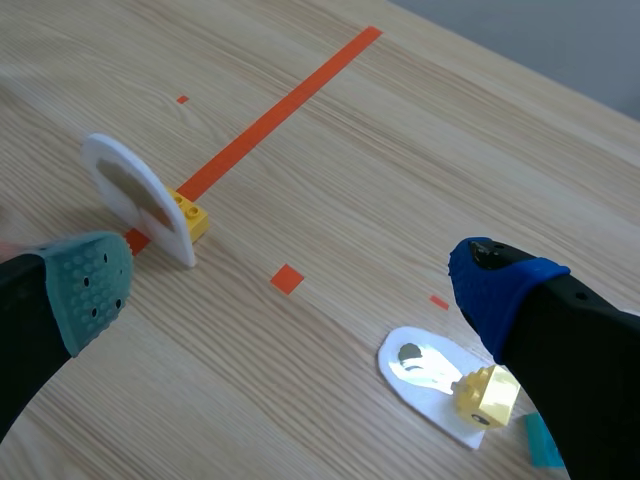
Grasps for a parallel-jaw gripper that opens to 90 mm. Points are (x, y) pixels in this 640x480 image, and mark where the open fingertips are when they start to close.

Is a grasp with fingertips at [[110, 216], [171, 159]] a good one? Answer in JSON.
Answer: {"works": true}

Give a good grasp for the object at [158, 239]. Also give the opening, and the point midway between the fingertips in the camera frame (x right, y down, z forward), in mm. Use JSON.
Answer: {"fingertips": [[97, 195], [163, 164]], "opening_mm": 45, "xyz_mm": [-128, -39, 255]}

